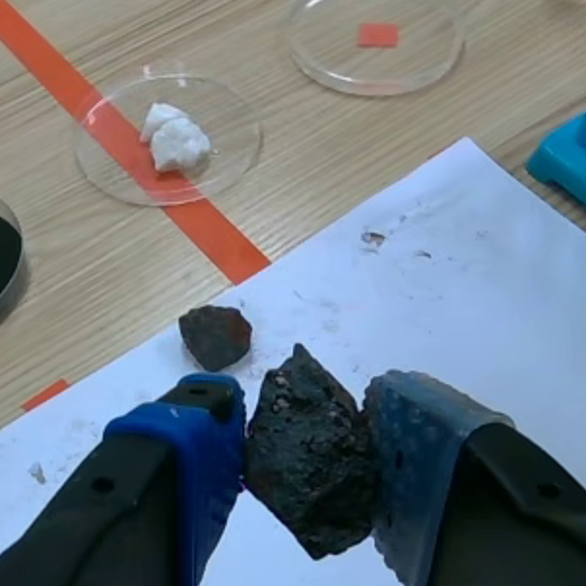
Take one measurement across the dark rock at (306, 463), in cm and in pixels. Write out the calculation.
Physical size ≈ 2.4 cm
Opposite edges: (264, 505), (361, 412)
Size in the image = sqrt((361 - 264)^2 + (505 - 412)^2) = 134 px
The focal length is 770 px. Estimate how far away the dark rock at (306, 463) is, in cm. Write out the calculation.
Distance = focal length * physical size / size in the image = 770 * 2.4 / 134 = 13.8 cm
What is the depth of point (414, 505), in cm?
12.3
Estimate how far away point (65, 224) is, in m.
0.351
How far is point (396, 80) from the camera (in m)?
0.386
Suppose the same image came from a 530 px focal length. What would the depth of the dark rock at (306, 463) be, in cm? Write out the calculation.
Distance = focal length * physical size / size in the image = 530 * 2.4 / 134 = 9.5 cm
